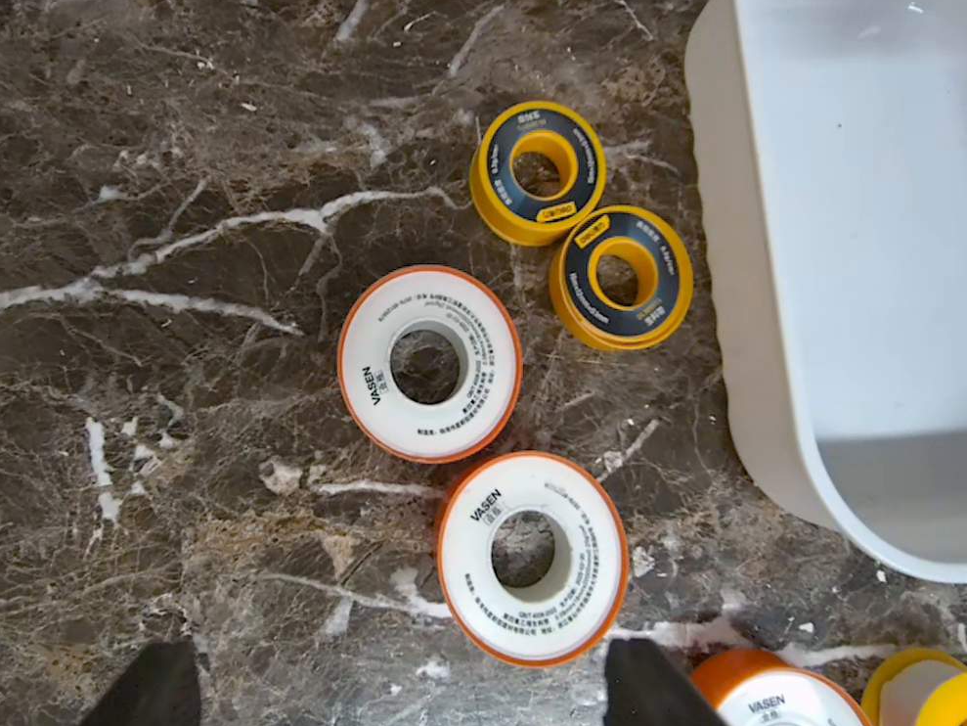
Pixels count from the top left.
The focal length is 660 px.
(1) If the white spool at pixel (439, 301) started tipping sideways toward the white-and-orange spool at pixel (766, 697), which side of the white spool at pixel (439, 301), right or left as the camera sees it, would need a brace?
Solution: right
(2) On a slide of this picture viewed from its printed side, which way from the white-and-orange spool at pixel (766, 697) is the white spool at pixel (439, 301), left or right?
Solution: left
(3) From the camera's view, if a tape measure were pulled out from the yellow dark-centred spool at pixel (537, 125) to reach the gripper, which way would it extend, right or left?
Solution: left
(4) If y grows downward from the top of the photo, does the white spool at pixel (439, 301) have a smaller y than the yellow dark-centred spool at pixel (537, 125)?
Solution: no
